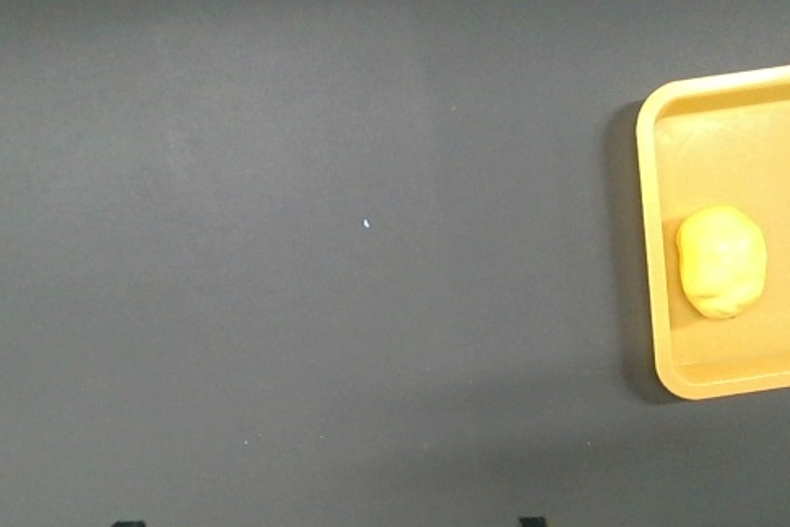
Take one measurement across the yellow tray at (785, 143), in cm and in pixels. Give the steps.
True size: about 26.2 cm
Edges: (760, 70), (786, 386)
Apparent size = sqrt((786 - 760)^2 + (386 - 70)^2) = 317 px
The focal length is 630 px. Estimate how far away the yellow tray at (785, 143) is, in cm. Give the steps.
Depth = focal length * true size / apparent size = 630 * 26.2 / 317 = 52.1 cm
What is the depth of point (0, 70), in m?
0.52
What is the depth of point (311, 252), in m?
0.54
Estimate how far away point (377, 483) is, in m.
0.57
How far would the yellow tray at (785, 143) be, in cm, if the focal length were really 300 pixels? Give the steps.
Depth = focal length * true size / apparent size = 300 * 26.2 / 317 = 24.8 cm
